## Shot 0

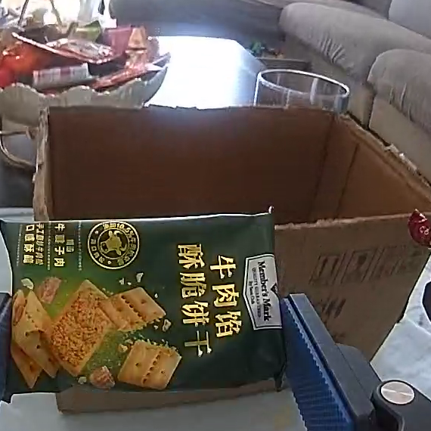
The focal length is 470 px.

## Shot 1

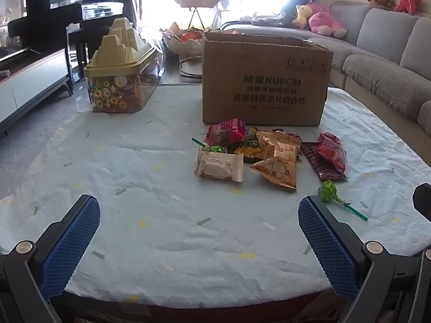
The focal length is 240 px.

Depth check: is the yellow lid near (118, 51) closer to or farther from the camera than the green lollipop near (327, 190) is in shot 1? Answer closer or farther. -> farther
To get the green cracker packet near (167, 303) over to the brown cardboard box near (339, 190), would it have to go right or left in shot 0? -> right
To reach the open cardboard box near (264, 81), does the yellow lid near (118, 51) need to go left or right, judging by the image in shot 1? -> right
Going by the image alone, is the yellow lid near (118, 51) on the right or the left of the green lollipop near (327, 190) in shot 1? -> left
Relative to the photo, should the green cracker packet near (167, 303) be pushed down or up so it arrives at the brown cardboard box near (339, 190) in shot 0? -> up
